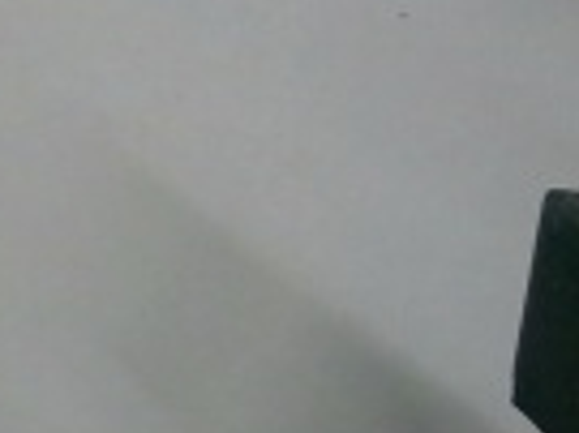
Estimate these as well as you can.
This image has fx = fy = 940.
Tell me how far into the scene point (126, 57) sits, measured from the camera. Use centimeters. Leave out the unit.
17.0
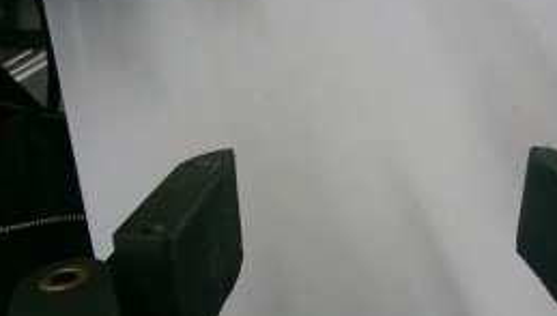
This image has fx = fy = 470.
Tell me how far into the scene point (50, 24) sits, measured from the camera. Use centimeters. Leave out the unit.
34.1
